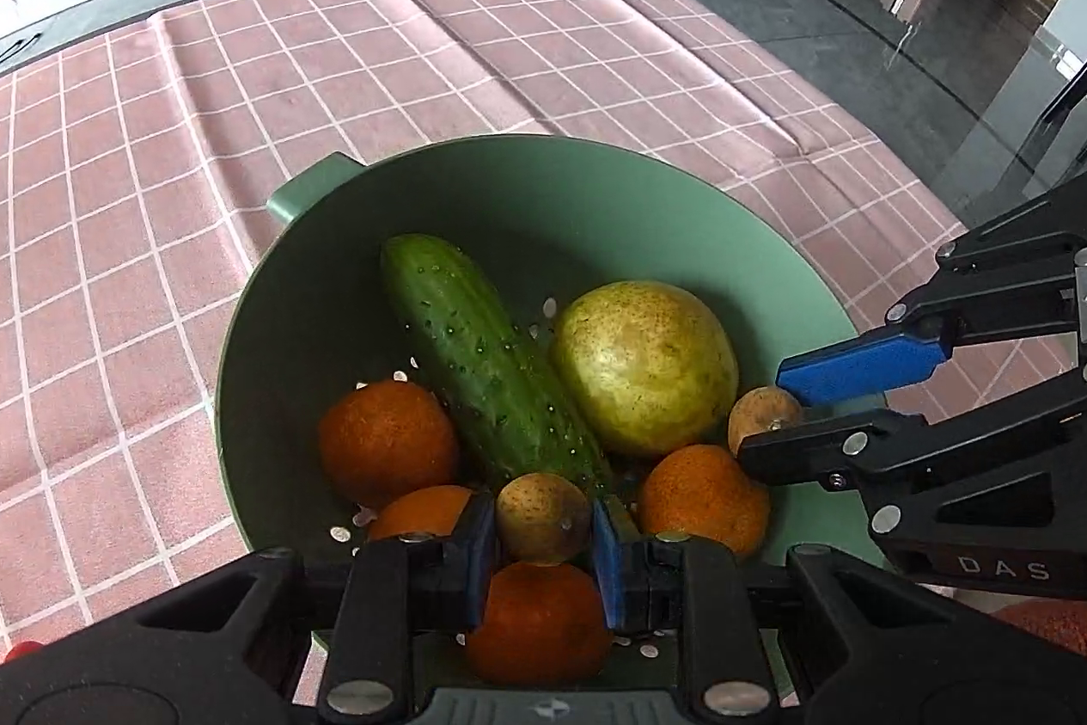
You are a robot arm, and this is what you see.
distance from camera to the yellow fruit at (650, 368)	8.1 inches
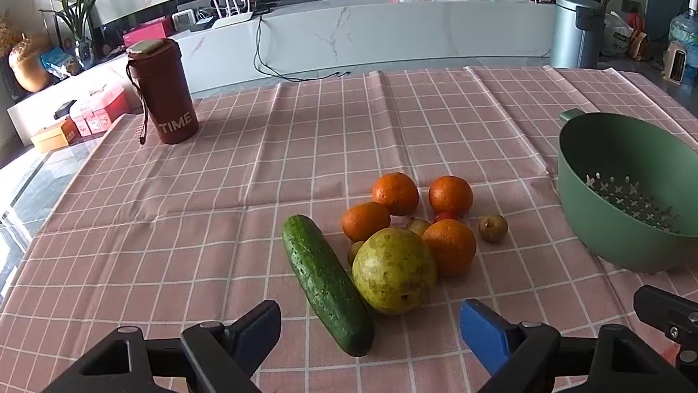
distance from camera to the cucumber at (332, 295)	11.0 inches
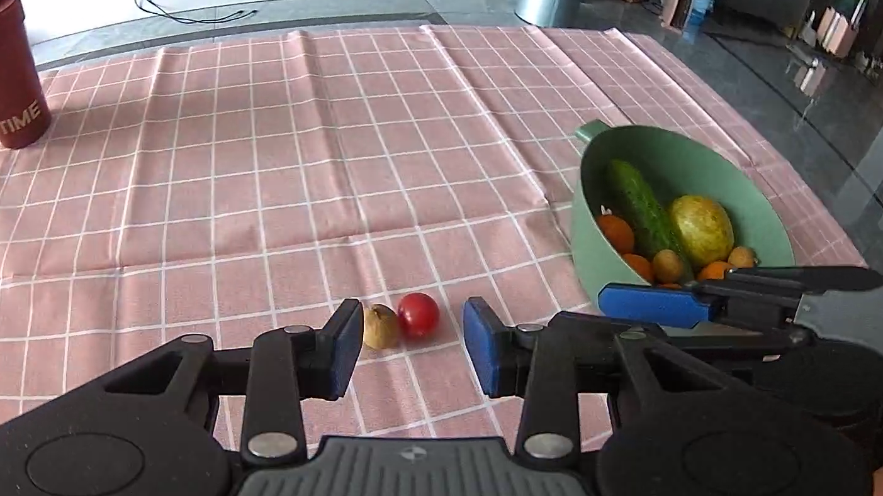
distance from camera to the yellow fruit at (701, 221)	12.8 inches
